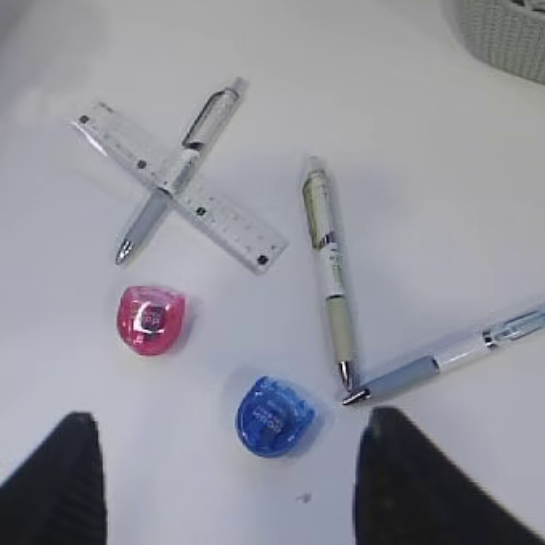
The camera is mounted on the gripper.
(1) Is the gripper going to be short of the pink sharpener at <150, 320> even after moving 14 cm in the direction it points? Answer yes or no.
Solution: Yes.
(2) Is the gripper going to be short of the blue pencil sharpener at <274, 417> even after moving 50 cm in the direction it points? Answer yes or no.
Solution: No.
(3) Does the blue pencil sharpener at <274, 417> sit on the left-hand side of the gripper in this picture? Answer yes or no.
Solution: No.
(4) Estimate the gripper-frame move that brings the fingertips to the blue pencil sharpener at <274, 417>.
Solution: The gripper should go 31 mm right, 179 mm down and 257 mm forward.
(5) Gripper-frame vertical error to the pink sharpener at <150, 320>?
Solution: The TCP, moving up or down in the end effector's frame to center on the pink sharpener at <150, 320>, needs to go 146 mm down.
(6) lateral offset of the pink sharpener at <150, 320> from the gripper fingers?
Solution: 39 mm left, approximately.
